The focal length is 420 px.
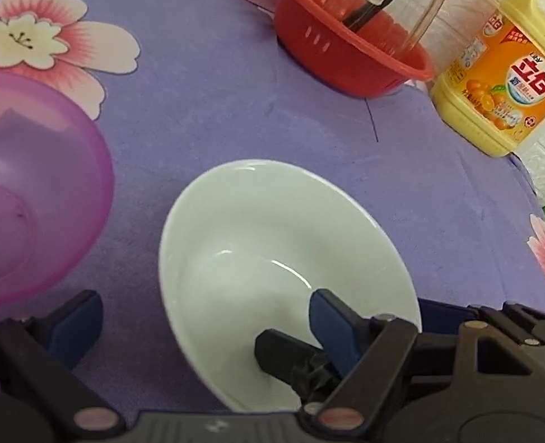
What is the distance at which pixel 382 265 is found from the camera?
0.607 ft

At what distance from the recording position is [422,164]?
375mm

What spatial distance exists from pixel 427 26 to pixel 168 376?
361mm

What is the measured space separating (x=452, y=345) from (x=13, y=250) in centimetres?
15.9

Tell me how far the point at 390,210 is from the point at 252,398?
19.0 centimetres

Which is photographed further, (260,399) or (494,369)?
(260,399)

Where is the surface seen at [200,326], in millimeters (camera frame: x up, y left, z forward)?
(-42, 28, 162)

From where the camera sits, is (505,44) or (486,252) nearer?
(486,252)

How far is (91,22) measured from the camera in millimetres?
251

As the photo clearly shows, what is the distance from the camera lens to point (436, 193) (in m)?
0.357

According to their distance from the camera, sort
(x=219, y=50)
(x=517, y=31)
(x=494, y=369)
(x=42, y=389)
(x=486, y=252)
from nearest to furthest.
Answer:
(x=42, y=389) < (x=494, y=369) < (x=219, y=50) < (x=486, y=252) < (x=517, y=31)

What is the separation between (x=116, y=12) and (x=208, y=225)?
8.47 inches

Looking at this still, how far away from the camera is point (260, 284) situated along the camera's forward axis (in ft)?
0.619

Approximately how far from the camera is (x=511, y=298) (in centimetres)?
33.2

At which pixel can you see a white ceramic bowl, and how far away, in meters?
(264, 255), 0.193 meters

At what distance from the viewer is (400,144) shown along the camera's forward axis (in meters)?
0.376

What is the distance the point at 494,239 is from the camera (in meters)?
0.374

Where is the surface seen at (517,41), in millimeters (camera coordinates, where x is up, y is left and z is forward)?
(198, -290, 390)
